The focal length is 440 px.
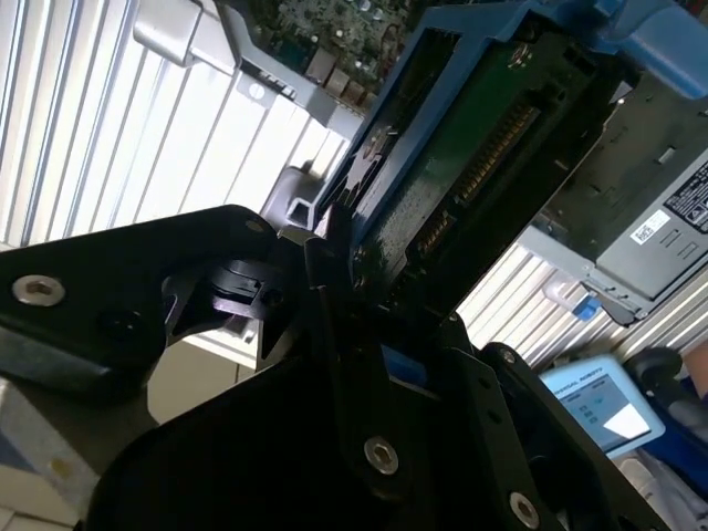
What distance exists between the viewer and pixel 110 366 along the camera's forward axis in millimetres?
64

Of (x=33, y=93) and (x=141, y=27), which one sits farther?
(x=33, y=93)

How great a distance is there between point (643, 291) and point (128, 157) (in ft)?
1.602

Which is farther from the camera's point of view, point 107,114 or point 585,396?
point 585,396

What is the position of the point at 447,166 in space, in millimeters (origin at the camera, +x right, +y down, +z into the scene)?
(23, -23, 105)

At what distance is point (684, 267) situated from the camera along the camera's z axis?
32.4 centimetres

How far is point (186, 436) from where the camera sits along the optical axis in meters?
0.064

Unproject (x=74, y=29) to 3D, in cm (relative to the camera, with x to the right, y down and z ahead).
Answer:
(-25.0, -21.0, 39.0)

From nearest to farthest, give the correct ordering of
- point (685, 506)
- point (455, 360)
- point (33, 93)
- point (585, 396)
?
point (455, 360) < point (33, 93) < point (585, 396) < point (685, 506)

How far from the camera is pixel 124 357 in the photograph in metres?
0.066

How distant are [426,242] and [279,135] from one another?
365 mm

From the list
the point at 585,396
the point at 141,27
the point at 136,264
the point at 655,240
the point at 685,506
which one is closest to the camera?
the point at 136,264

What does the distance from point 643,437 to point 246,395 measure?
787 mm

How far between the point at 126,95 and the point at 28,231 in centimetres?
21.4

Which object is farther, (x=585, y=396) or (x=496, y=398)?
(x=585, y=396)

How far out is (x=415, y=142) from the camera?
0.121 metres

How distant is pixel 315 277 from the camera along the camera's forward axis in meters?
0.106

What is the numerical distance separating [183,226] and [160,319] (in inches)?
1.13

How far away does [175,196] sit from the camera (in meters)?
0.472

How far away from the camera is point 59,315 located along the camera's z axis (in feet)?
0.217

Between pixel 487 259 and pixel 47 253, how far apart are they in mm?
89

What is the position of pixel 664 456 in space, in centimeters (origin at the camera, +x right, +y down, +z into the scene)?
(74.1, 45.9, 102.9)

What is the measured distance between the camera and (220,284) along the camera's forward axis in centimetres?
10.4
